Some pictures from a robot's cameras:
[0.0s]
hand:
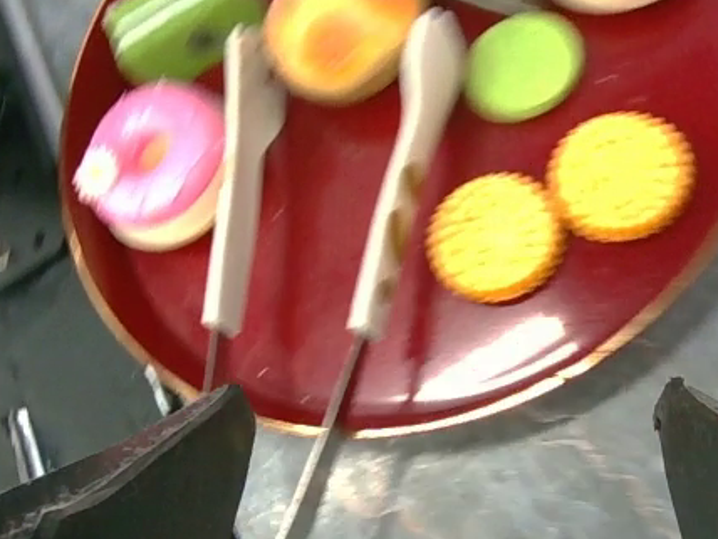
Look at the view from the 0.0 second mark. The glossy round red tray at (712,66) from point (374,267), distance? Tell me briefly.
That's roughly 14.9 cm.
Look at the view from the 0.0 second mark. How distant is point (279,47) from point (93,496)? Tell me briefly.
About 24.0 cm apart.
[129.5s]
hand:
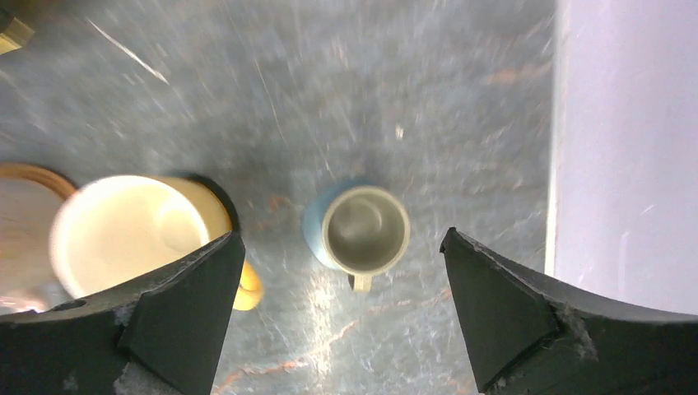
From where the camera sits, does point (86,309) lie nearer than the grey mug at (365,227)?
Yes.
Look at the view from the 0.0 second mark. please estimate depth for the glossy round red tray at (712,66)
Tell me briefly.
Approximately 26.2 cm.
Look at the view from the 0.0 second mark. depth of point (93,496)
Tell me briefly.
Point (93,496) sits about 9.3 cm away.
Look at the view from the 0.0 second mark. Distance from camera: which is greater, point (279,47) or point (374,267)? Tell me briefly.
My answer is point (279,47).
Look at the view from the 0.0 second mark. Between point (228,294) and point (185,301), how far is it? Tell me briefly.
Estimated: 5.2 cm.
